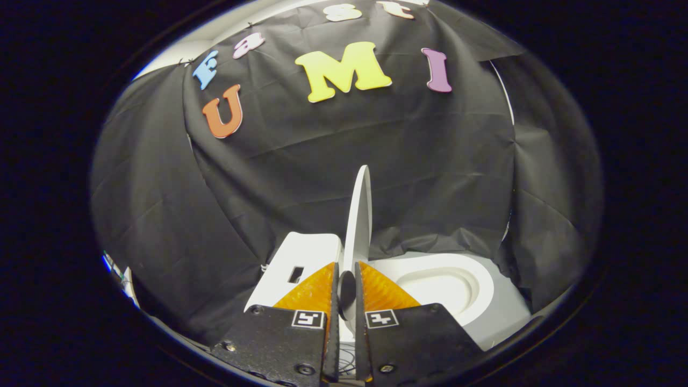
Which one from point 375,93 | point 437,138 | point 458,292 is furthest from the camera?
point 437,138

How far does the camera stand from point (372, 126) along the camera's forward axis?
762 mm

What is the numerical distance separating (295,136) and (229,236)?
89.2 cm

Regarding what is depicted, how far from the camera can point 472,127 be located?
26.61 inches

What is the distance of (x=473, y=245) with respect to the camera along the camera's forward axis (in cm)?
97.4

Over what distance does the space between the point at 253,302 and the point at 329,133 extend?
82.9 cm

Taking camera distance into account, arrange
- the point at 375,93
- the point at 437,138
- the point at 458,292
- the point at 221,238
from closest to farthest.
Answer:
1. the point at 458,292
2. the point at 375,93
3. the point at 437,138
4. the point at 221,238

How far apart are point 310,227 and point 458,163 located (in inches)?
41.91

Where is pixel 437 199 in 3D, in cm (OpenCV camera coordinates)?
(55.9, 2.5, 99.0)

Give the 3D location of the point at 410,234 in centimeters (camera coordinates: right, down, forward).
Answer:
(44.8, 31.7, 118.2)

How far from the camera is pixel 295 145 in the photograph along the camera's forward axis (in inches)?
32.82

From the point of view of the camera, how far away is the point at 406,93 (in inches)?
25.29

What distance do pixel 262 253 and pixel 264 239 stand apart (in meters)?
0.150

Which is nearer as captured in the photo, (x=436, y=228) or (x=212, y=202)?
(x=212, y=202)

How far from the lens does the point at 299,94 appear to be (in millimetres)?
674

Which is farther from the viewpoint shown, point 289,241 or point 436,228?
point 436,228

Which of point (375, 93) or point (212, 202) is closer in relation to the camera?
point (375, 93)

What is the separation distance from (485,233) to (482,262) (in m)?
0.250

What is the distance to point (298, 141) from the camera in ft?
2.693

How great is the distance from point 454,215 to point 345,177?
781 mm

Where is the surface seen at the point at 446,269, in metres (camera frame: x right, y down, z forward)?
(0.350, 0.300, 0.497)

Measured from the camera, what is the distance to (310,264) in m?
0.428

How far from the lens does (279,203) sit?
3.443 feet
